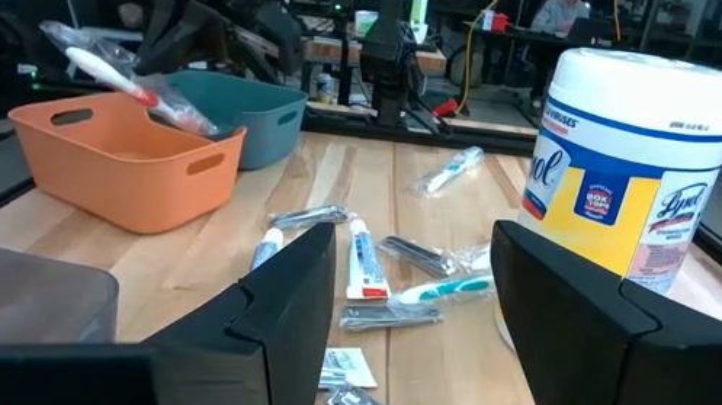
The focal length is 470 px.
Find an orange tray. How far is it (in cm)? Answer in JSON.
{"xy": [144, 174], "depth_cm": 38.9}
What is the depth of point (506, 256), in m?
0.097
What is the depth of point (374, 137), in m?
0.760
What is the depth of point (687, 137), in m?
0.242
